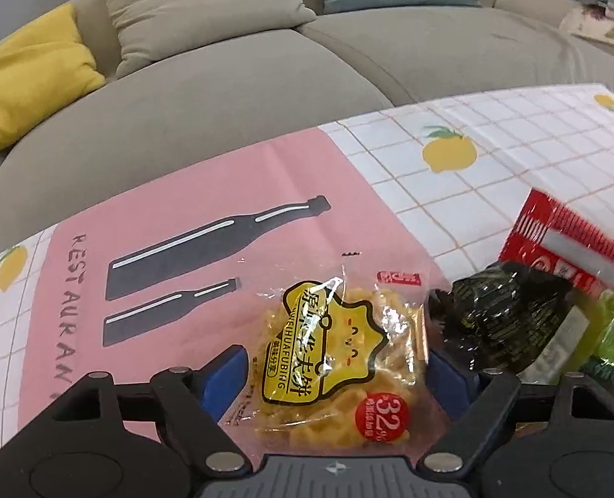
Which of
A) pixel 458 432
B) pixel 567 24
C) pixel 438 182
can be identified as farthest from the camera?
pixel 567 24

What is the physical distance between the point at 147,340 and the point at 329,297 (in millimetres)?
122

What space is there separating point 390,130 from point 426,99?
0.13 meters

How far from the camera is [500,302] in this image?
160mm

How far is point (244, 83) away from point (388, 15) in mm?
421

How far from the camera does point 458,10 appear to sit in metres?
0.70

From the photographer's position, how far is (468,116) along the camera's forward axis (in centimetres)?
35.3

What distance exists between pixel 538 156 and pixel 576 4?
1.02 m

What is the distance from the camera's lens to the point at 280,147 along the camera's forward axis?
347 mm

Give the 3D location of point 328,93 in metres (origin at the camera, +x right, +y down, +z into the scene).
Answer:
(0.024, -0.197, 0.438)

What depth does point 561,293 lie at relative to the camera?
14.5 cm

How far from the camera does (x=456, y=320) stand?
0.16 m

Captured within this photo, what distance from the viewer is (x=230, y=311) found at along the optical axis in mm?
216

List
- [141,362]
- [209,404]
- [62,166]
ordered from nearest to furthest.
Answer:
[209,404] → [141,362] → [62,166]

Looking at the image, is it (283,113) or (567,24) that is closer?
(283,113)

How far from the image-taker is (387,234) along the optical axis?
241 mm

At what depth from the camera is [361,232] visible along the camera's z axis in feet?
0.81

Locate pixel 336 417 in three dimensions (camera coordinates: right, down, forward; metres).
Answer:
(0.011, 0.064, 0.131)

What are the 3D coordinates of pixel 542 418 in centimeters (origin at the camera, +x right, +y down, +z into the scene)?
(6.2, 4.5, 7.7)

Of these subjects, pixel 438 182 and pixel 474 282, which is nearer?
pixel 474 282

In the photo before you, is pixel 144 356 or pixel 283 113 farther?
pixel 283 113

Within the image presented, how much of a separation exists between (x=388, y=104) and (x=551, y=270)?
319 millimetres

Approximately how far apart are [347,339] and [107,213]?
27.9 cm
